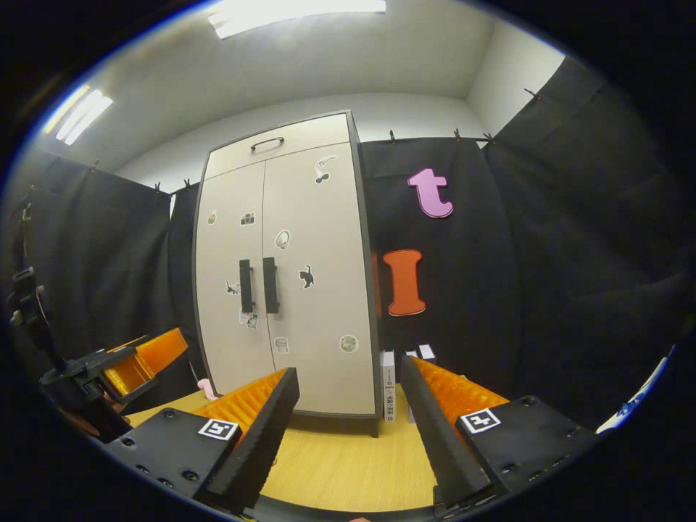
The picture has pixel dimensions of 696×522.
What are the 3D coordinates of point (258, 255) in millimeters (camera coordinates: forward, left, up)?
(567, 231, 17)

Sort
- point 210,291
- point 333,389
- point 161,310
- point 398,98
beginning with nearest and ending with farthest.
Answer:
1. point 333,389
2. point 210,291
3. point 161,310
4. point 398,98

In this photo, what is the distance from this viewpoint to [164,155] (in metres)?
1.434

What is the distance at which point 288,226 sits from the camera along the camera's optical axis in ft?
1.837

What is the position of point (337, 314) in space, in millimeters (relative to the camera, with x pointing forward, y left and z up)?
(512, 23, -137)

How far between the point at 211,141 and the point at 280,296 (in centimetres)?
194.3

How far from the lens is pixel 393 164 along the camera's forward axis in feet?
3.443

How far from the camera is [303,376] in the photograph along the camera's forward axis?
0.512 meters

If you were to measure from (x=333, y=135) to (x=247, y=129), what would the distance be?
1.536m

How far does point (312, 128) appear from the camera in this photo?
60.2cm

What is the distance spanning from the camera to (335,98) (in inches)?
63.58

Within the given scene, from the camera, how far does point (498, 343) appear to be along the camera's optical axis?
86.1cm

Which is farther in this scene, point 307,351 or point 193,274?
point 193,274

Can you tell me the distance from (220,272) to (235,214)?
0.634ft

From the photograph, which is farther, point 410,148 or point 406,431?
point 410,148

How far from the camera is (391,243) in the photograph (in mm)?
998

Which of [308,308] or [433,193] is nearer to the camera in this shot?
[308,308]

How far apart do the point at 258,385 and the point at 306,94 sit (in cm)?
235.1

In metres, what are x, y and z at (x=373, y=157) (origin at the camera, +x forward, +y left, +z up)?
(1.073, -0.131, 0.598)

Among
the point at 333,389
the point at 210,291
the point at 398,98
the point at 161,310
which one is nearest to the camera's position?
the point at 333,389

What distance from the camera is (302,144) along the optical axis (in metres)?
0.595

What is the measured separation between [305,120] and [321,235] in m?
0.464

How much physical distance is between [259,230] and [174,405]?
0.907 m
